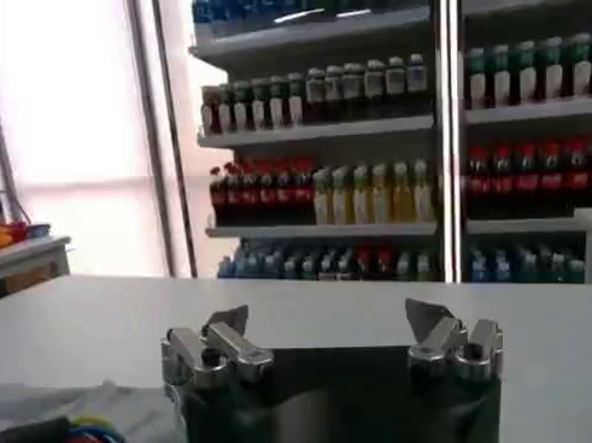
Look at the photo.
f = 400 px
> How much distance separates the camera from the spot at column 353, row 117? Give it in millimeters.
1436 millimeters
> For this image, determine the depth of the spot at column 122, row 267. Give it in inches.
105.8 inches
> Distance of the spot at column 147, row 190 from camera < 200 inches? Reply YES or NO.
YES
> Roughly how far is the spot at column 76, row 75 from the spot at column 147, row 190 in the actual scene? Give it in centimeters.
81.1 centimeters
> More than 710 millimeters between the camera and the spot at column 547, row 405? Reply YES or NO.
NO
